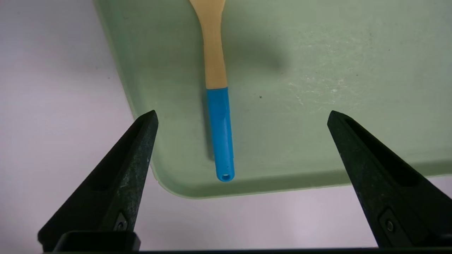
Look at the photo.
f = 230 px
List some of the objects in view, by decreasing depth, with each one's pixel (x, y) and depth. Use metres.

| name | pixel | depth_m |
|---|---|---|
| green tray | [386, 65] | 0.154 |
| wooden spoon | [208, 12] | 0.129 |

